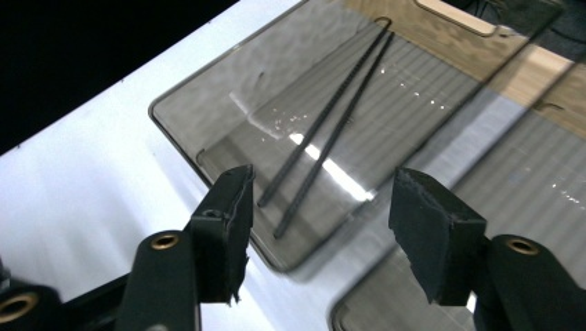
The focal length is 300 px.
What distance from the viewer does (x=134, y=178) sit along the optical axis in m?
0.285

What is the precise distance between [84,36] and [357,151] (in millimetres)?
375

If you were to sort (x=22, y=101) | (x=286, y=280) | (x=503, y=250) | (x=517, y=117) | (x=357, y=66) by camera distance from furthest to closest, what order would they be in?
(x=22, y=101), (x=357, y=66), (x=517, y=117), (x=286, y=280), (x=503, y=250)

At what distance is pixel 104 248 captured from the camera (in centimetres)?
25.7

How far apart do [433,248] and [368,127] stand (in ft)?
0.671

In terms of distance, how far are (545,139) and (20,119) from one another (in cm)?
53.9

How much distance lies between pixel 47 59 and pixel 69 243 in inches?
9.68

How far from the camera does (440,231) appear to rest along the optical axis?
0.072 metres

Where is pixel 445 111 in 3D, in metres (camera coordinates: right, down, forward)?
(0.135, -0.048, 0.265)

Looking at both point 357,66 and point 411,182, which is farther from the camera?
point 357,66

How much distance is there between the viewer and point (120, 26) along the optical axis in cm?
39.7

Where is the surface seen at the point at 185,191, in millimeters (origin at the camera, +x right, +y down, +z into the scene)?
(-96, 23, 270)

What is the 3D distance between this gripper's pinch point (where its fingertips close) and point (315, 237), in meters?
0.131

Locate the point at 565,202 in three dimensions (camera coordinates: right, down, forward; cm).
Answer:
(19.8, 2.7, 21.6)

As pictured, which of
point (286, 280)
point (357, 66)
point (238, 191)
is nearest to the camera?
point (238, 191)

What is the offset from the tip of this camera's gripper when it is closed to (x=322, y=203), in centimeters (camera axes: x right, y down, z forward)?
(1.6, 2.4, 13.2)

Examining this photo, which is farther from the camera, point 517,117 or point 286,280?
point 517,117

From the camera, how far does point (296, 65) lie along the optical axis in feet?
0.967

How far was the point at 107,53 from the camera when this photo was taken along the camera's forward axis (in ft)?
1.258

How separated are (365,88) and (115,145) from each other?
258 mm

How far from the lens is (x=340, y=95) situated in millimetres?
290

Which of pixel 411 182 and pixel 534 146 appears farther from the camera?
pixel 534 146

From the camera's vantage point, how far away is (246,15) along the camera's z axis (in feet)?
1.209

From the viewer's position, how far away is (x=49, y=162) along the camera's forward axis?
0.311 meters

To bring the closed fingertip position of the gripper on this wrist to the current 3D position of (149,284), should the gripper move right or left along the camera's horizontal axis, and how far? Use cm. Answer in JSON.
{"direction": "left", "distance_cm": 3.5}

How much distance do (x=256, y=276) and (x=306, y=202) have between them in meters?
0.069

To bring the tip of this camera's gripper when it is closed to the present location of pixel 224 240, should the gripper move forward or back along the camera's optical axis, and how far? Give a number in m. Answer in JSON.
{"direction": "back", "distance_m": 0.043}
